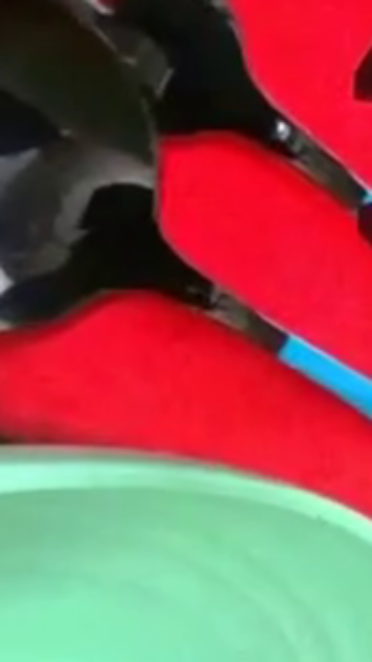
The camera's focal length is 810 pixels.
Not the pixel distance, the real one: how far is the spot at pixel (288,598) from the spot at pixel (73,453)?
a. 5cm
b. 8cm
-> b
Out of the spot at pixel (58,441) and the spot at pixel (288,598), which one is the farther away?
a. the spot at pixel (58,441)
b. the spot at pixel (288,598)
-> b
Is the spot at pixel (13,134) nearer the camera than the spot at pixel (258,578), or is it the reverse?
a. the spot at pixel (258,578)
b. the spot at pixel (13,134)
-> b
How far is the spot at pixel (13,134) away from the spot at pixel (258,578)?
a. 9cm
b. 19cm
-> a
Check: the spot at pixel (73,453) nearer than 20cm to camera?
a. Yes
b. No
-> a
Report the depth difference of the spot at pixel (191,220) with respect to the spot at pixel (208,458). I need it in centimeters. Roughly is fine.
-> -2cm.
